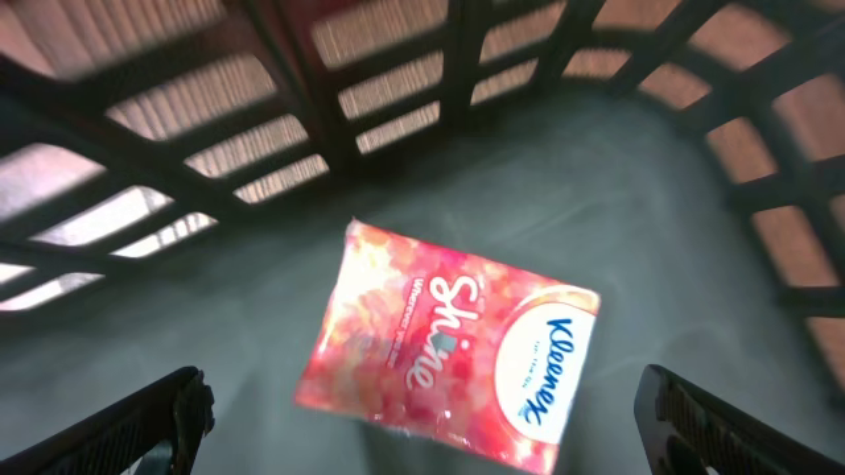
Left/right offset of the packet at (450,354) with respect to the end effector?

Right 8 millimetres

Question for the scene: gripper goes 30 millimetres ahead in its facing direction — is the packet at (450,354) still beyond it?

No

